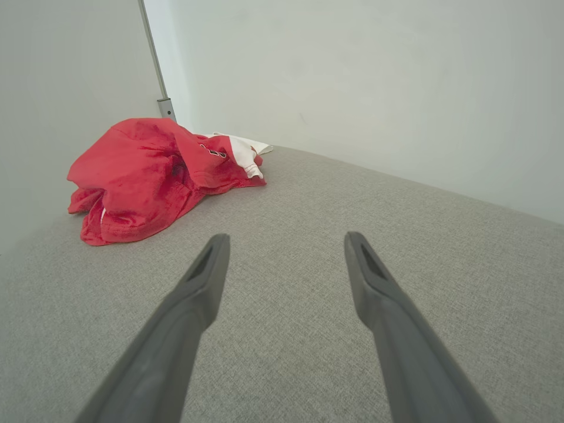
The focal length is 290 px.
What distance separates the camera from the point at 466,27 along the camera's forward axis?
1.397 ft

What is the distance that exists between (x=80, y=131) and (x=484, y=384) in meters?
1.081

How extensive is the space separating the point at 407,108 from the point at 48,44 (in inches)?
35.83

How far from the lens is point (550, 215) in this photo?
0.417 meters

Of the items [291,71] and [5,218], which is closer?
[291,71]

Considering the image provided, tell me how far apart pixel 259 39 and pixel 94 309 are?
0.715 metres

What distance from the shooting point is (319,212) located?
32.5cm

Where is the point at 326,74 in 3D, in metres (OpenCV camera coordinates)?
(0.096, -0.297, 0.638)

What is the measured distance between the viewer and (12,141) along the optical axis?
0.785 metres

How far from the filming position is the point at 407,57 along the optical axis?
50.4cm

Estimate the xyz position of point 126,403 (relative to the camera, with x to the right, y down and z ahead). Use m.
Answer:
(-0.030, 0.037, 0.053)

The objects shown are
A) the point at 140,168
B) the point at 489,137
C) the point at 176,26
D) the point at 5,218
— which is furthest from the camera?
the point at 176,26

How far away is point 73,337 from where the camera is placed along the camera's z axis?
235 millimetres

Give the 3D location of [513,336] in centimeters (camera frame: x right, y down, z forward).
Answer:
(15.0, 8.1, 16.9)

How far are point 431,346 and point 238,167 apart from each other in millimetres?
362

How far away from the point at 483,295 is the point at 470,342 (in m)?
0.047

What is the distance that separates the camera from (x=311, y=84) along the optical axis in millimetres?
677

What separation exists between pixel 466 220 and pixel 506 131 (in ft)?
0.813

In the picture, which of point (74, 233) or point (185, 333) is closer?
point (185, 333)

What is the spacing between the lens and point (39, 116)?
0.809 metres

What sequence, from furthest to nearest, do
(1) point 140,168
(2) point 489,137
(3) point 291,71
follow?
1. (3) point 291,71
2. (2) point 489,137
3. (1) point 140,168

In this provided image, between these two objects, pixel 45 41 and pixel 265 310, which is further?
pixel 45 41

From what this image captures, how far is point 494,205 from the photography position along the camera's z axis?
318mm
